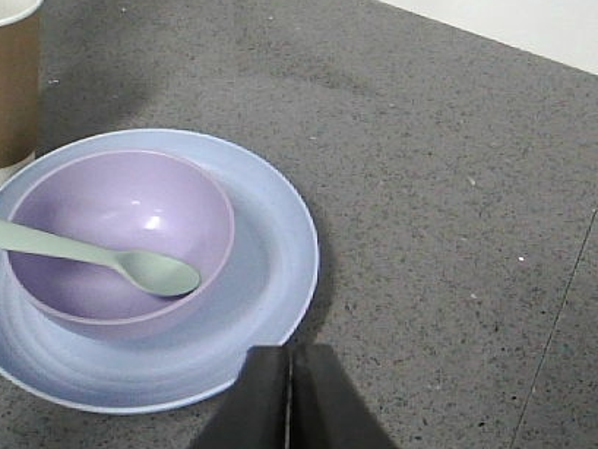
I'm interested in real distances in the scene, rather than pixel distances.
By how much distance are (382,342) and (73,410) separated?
0.184 m

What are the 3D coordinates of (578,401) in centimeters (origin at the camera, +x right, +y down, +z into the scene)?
(16.4, 10.4, 43.3)

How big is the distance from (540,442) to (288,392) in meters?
0.356

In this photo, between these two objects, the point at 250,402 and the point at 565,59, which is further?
the point at 565,59

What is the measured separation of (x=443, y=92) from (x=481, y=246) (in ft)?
0.556

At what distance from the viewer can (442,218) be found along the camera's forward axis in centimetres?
52.4

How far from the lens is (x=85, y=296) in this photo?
44.3 centimetres

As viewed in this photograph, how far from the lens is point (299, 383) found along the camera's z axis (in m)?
0.102

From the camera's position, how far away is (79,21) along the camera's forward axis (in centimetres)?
65.7

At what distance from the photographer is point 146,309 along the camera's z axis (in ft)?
1.454

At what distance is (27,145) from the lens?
20.27 inches

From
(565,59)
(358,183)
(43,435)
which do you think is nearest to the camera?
(43,435)

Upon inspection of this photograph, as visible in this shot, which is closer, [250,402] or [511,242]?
[250,402]

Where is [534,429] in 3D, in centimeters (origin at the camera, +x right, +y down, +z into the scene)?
(13.4, 11.6, 41.9)

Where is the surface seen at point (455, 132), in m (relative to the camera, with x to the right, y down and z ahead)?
(0.126, -0.075, 0.588)

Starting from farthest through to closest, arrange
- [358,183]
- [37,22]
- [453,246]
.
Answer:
[358,183]
[453,246]
[37,22]

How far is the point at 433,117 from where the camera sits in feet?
1.960

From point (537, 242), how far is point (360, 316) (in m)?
0.146

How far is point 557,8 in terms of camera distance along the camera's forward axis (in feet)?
2.056

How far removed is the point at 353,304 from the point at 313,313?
27mm

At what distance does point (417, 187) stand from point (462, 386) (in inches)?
6.50

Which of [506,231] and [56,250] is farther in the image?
[506,231]

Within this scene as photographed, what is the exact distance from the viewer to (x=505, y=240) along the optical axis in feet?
1.687
